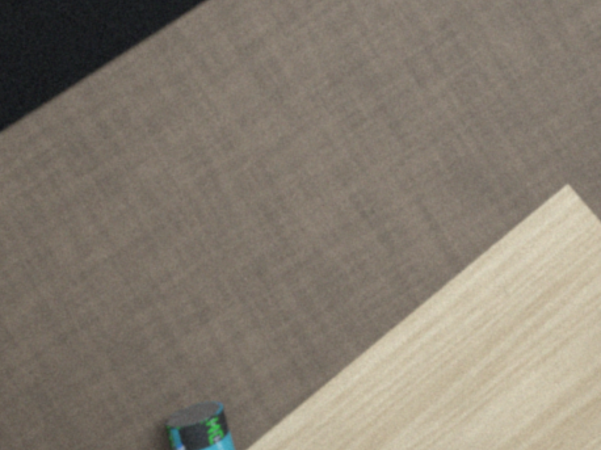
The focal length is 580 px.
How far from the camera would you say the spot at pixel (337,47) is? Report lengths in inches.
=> Close to 10 in.
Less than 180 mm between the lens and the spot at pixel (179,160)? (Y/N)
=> N.
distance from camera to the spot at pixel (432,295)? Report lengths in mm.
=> It's about 266 mm away.
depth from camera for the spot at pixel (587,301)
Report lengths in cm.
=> The depth is 27 cm.
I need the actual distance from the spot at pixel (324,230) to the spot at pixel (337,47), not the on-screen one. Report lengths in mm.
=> My estimate is 83 mm.
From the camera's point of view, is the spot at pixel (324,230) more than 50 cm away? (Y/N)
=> N.
